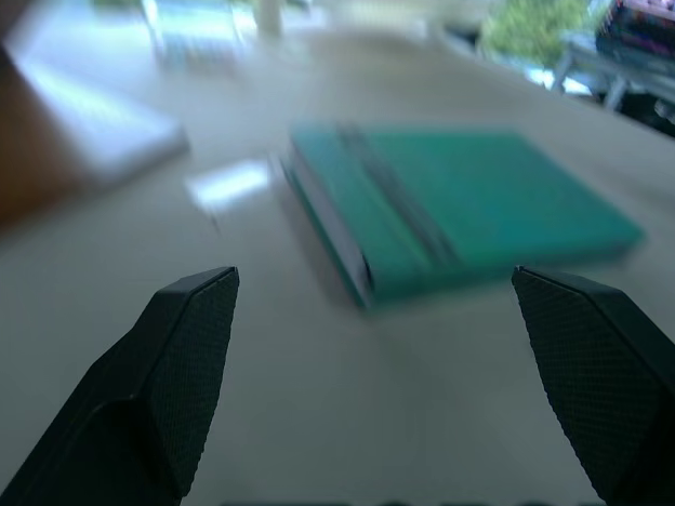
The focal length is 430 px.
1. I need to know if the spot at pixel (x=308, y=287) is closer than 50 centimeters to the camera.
yes
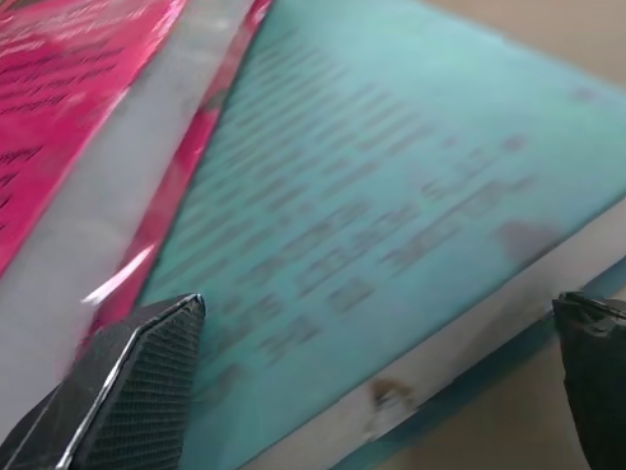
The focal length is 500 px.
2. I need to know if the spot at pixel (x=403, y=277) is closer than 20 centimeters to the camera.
yes
